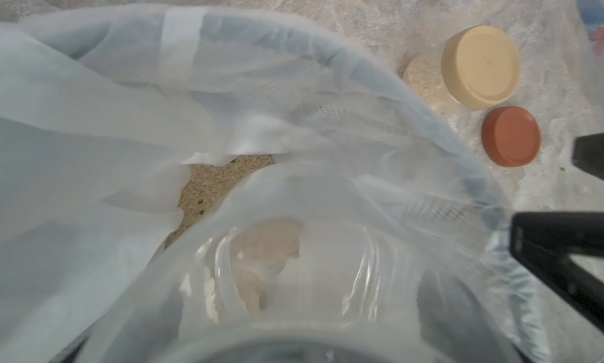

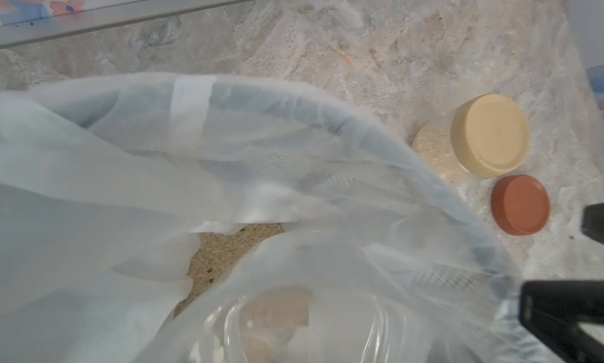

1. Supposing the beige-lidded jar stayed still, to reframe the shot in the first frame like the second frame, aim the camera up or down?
up
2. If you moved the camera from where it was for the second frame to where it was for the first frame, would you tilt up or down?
down
